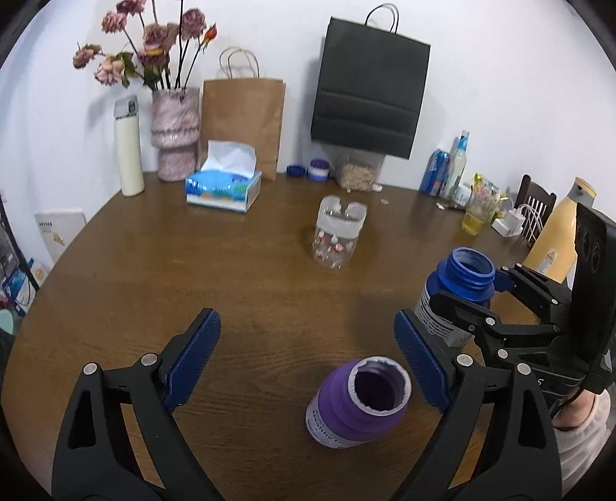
How big is the depth gap between the surface at column 462, row 225 and the surface at column 354, row 105? Write numbers in words. Ten centimetres
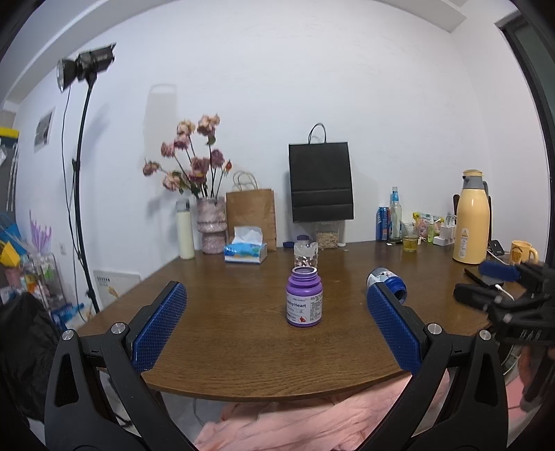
How big is the depth gap between the surface at column 261, row 272 and the surface at column 373, row 290? Write numbers in words. Fifty-four centimetres
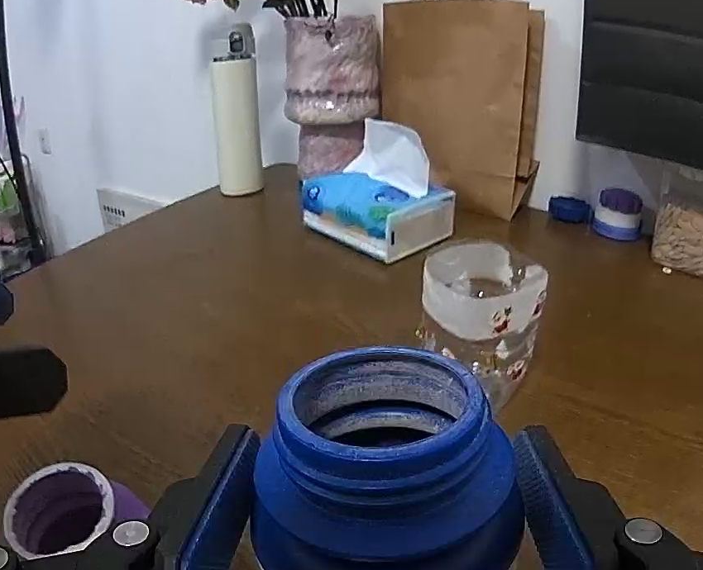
How big is the depth gap between the surface at column 44, row 92 and the surface at column 150, row 291? Write numbers in words. Ninety centimetres
